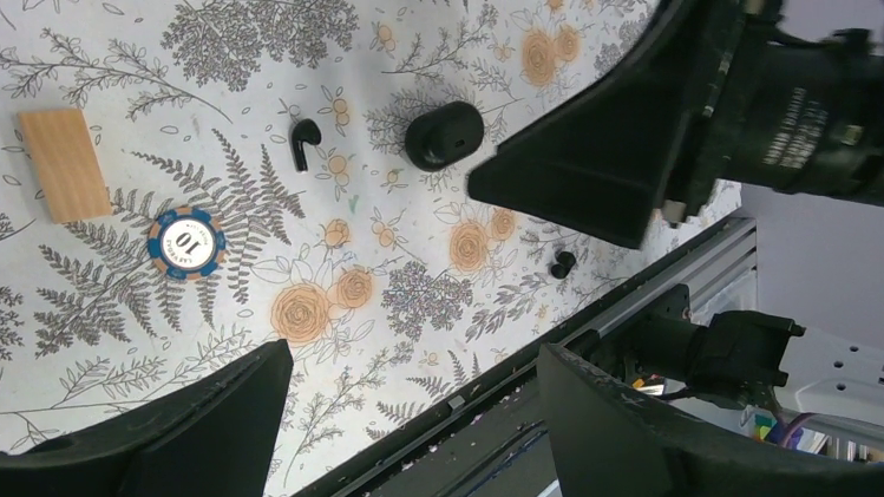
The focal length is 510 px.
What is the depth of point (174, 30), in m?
0.263
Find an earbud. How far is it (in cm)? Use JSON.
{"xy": [307, 135], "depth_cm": 30.6}
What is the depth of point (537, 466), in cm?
48.5
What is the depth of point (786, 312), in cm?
73.7
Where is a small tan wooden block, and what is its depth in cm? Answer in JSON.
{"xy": [57, 135], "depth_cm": 22.9}
